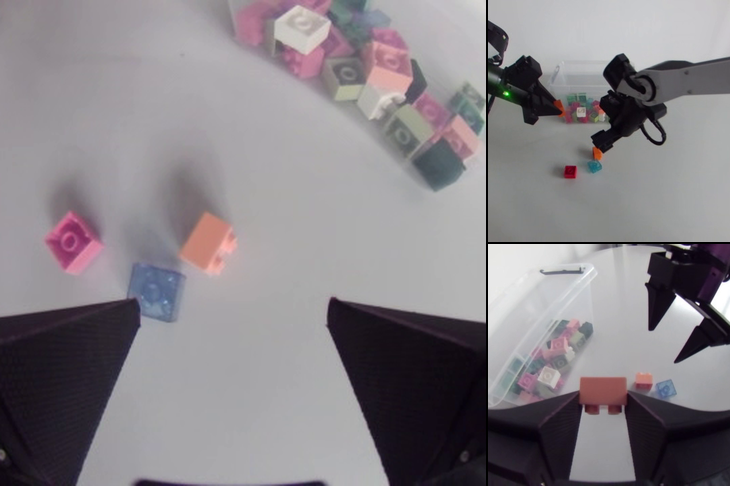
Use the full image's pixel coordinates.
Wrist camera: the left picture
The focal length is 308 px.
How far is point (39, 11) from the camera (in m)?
0.304
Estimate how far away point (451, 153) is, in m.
0.183
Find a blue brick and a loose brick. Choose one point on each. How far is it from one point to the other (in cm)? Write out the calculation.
Blue brick: at (155, 292), depth ≈ 18.1 cm
Loose brick: at (209, 242), depth ≈ 17.8 cm
Gap in the image plane ≈ 4.6 cm
Depth gap = 18.1 - 17.8 = 0.3 cm
Distance = sqrt(gap in the image plane^2 + depth gap^2) = sqrt(4.6^2 + 0.3^2) = 4.6 cm
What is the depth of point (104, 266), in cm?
20.8
